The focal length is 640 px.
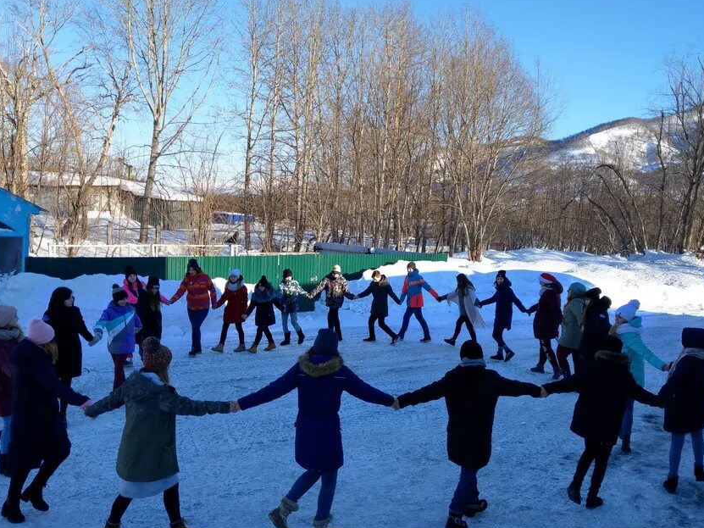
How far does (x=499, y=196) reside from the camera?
1251 inches

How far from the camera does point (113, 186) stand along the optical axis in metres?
41.8

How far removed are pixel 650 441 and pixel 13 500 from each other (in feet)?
21.2

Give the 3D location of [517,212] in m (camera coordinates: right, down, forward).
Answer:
(11.74, -3.67, 45.45)

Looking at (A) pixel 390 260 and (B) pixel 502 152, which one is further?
(B) pixel 502 152

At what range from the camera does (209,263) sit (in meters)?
18.3

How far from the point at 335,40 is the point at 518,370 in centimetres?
2629

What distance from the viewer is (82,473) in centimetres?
582

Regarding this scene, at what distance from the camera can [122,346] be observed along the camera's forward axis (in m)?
8.75

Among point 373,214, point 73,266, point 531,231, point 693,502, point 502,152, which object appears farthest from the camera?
point 531,231

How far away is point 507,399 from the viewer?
29.8ft

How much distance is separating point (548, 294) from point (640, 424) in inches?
109

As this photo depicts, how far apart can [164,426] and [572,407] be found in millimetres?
6052

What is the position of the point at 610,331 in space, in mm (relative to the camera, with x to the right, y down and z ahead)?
(2898, 760, 7135)

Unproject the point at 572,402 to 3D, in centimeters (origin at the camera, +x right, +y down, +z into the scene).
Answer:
(310, 194, 893)

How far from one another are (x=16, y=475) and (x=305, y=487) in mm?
2175

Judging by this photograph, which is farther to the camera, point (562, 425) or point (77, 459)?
point (562, 425)

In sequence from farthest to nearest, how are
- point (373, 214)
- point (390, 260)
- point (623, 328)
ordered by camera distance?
point (373, 214), point (390, 260), point (623, 328)

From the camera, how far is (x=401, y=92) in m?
32.9

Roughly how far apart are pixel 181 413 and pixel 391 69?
30704 mm

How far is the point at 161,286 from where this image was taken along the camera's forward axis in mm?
15917

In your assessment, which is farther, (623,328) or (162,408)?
(623,328)

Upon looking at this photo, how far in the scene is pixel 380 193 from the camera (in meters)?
33.7
